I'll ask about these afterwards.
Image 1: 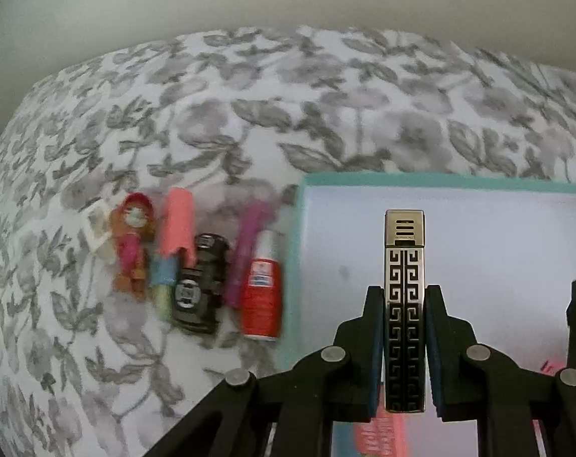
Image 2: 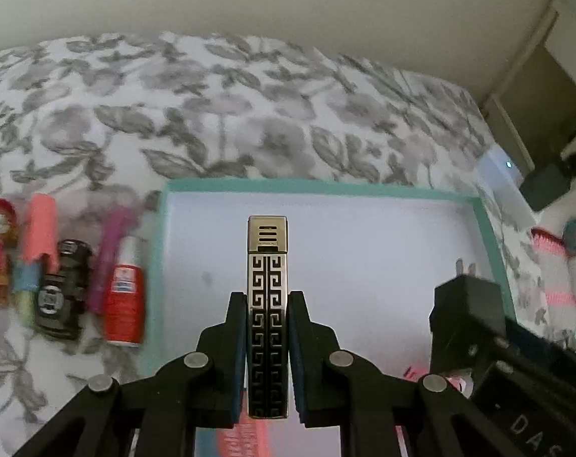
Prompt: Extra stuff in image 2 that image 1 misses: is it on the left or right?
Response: Right

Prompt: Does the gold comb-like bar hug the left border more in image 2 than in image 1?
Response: Yes

